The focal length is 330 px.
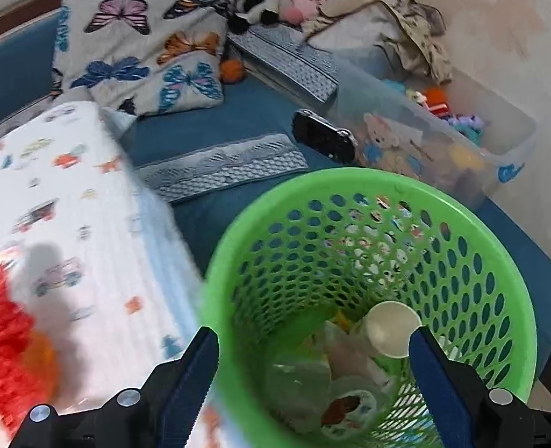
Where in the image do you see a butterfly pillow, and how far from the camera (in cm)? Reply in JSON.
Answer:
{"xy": [141, 54], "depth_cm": 87.2}

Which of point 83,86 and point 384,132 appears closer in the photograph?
point 384,132

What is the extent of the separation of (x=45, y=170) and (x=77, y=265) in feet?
0.52

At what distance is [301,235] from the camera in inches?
12.53

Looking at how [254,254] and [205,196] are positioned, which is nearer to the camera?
[254,254]

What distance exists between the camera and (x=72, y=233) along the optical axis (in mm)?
254

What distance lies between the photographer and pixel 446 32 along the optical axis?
2.166 ft

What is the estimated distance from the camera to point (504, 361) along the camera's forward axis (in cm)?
21.5

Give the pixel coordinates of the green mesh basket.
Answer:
[501,312]

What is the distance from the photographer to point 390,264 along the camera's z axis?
359 millimetres

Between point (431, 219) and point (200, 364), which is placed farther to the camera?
point (431, 219)

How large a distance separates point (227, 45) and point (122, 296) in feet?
3.65

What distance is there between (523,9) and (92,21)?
3.769 feet

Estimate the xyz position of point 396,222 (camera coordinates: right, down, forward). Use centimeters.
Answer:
(12.4, -0.2, 32.3)

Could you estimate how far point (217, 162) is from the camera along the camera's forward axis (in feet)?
2.55

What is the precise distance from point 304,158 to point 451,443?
745mm

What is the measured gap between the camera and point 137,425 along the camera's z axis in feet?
0.20

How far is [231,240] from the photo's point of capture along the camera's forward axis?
23.8cm

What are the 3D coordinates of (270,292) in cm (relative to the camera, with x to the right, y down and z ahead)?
(-0.6, 7.2, 34.5)
